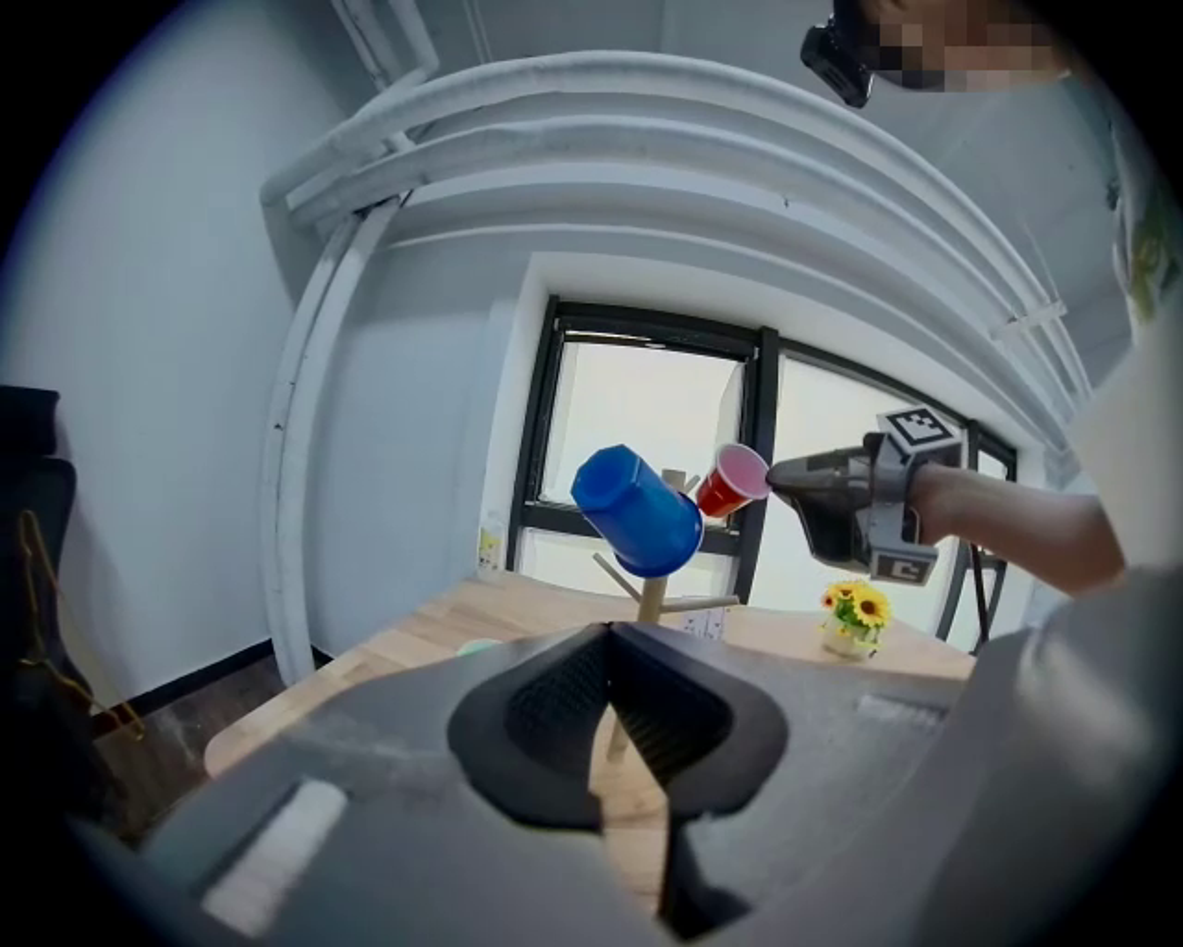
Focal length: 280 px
[request] At what distance from the camera does the blue cup at [647, 520] appear? (Unit: cm) Digits only.
[reply] 15.5
[request] how wide the blue cup at [647, 520] is? (Unit: cm) Digits only.
[reply] 4.6
[request] From this vantage point, how far off is the red cup at [736, 478]? (Unit: cm) Digits only.
[reply] 27.9
[request] How far does the blue cup at [647, 520] extend at its longest? (Unit: cm) Digits only.
[reply] 9.1
